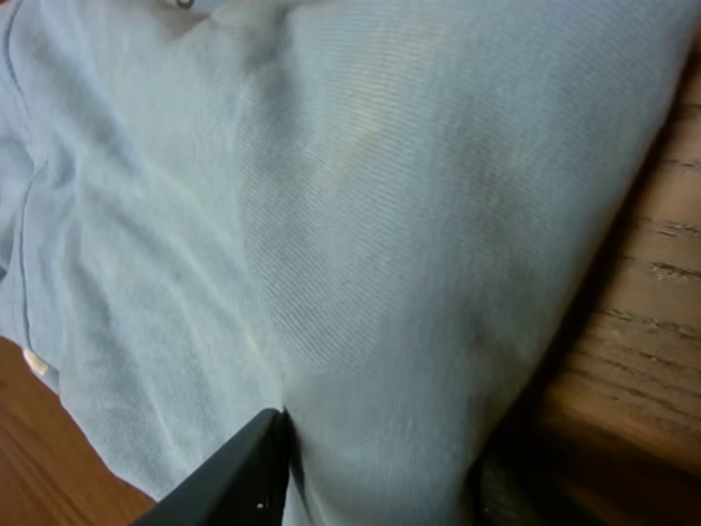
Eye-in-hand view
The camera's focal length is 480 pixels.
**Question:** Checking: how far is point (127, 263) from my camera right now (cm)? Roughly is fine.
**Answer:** 16

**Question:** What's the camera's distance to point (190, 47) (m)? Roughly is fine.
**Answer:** 0.12

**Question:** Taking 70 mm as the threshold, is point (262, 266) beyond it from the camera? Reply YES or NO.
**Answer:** YES

